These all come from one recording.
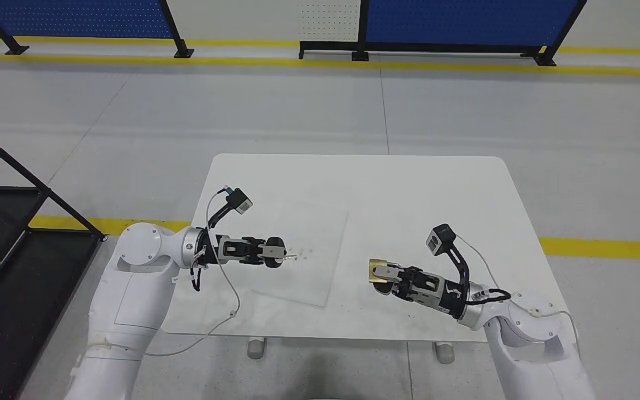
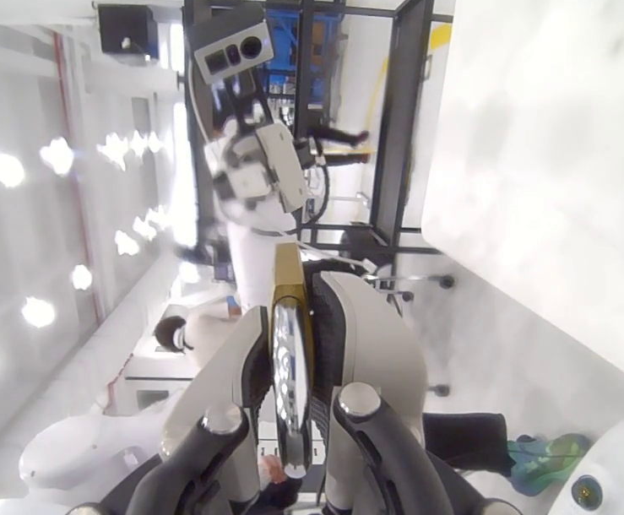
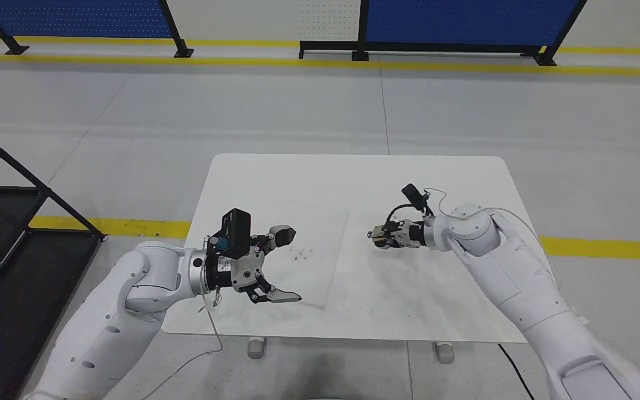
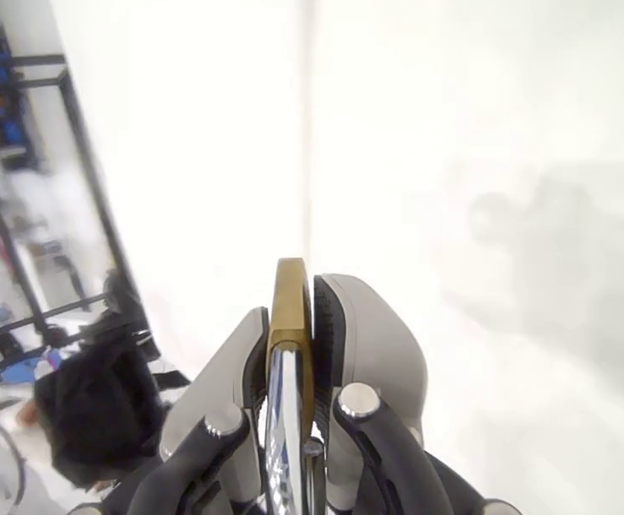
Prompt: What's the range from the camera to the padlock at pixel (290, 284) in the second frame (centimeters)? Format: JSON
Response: {"value_cm": 10.9}

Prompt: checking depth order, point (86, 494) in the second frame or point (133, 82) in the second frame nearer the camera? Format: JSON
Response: {"value": "point (86, 494) in the second frame"}

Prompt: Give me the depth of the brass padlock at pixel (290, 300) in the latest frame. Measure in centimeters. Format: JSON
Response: {"value_cm": 9.6}

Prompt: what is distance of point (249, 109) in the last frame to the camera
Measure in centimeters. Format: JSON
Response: {"value_cm": 24.3}

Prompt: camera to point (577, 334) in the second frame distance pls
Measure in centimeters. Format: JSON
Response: {"value_cm": 30.0}

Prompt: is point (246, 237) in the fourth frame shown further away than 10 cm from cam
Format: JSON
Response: {"value": true}

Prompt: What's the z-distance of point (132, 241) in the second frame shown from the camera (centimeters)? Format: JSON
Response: {"value_cm": 553.3}

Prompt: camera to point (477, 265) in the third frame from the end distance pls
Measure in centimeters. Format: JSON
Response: {"value_cm": 45.3}

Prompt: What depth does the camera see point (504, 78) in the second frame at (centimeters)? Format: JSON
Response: {"value_cm": 43.8}

